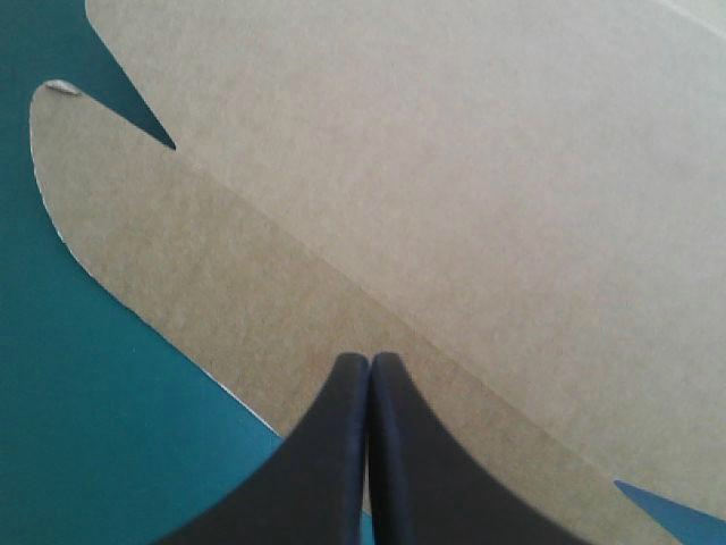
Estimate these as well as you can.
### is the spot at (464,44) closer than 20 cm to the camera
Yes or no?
No.

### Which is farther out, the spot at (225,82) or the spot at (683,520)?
Depth comparison of the spot at (225,82) and the spot at (683,520): the farther is the spot at (225,82).

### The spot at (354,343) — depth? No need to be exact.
The camera's distance to the spot at (354,343) comes out to 31 cm.

